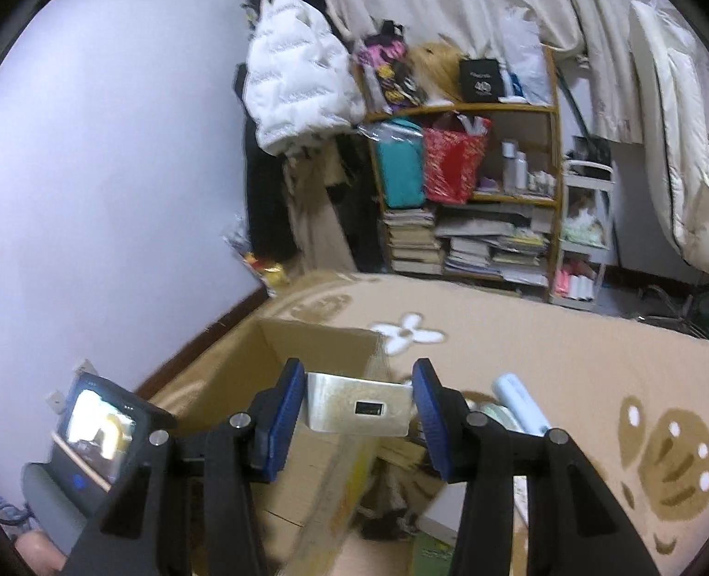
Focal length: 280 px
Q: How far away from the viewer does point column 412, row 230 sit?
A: 1070 mm
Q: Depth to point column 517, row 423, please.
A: 227 mm
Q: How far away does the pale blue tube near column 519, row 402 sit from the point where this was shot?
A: 240 mm
